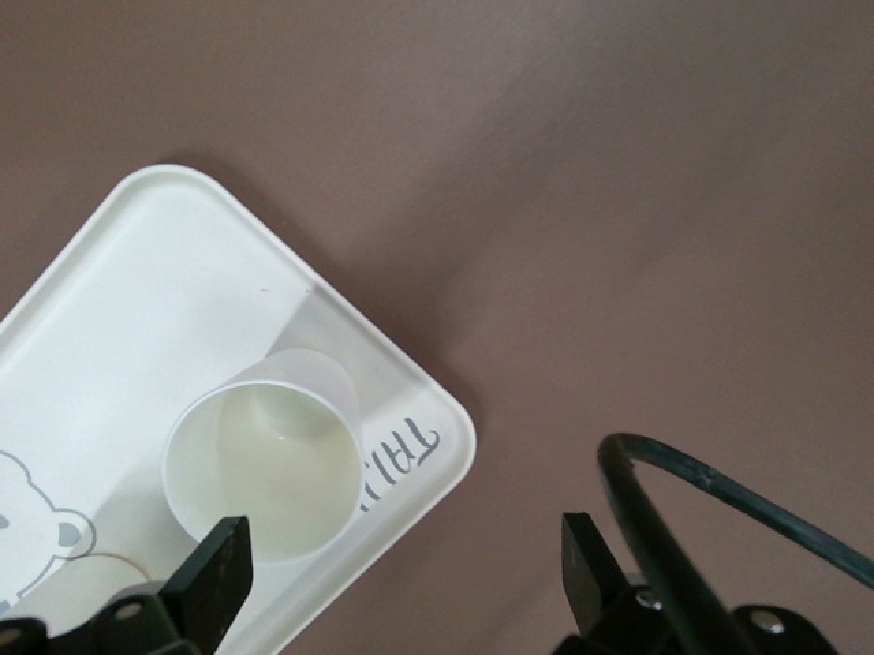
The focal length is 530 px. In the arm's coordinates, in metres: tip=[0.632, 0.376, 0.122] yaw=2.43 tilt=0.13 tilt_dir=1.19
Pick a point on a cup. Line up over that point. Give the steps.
Cup: pixel (265, 449)
Spot straight below the gripper: (407, 389)
Error right in the picture ≈ -0.073 m
Error up in the picture ≈ -0.025 m
Picture right, in the arm's axes = (cos(yaw), sin(yaw)) = (cos(2.43), sin(2.43)) = (-0.757, 0.653)
Picture up, in the arm's axes = (-sin(yaw), cos(yaw)) = (-0.653, -0.757)
Move = error right · picture right + error up · picture up = -0.073 · (-0.757, 0.653) + (-0.025) · (-0.653, -0.757) = (0.072, -0.029) m
Target = tip + move = (0.632, 0.376) + (0.072, -0.029) = (0.704, 0.347) m
Length of the move = √(0.072² + (-0.029)²) = 0.078 m
Already lined up (within 0.02 m)? 0.078 ≥ 0.02, so no
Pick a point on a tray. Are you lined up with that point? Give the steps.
Tray: pixel (174, 289)
Spot straight below the gripper: (407, 389)
Error right in the picture ≈ -0.114 m
Error up in the picture ≈ 0.056 m
Picture right, in the arm's axes = (cos(yaw), sin(yaw)) = (cos(2.43), sin(2.43)) = (-0.757, 0.653)
Picture up, in the arm's axes = (-sin(yaw), cos(yaw)) = (-0.653, -0.757)
Move = error right · picture right + error up · picture up = -0.114 · (-0.757, 0.653) + 0.056 · (-0.653, -0.757) = (0.050, -0.117) m
Target = tip + move = (0.632, 0.376) + (0.050, -0.117) = (0.682, 0.259) m
Length of the move = √(0.050² + (-0.117)²) = 0.127 m
Lined up (within 0.02 m)? 0.127 ≥ 0.02, so no
